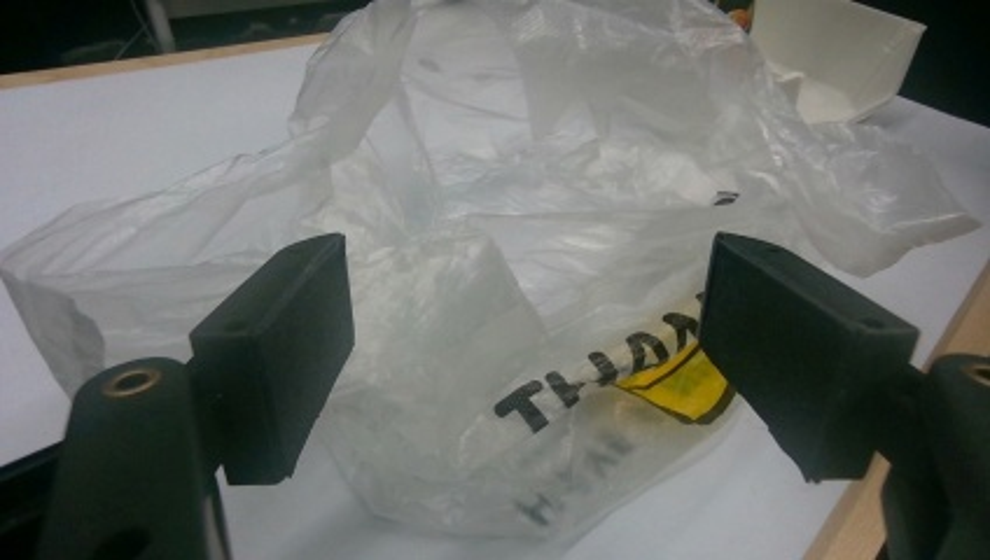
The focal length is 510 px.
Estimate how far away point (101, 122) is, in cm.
33.2
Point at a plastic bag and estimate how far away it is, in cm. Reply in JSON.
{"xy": [524, 150], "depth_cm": 33.7}
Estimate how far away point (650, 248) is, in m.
0.197
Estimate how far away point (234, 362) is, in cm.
6.9
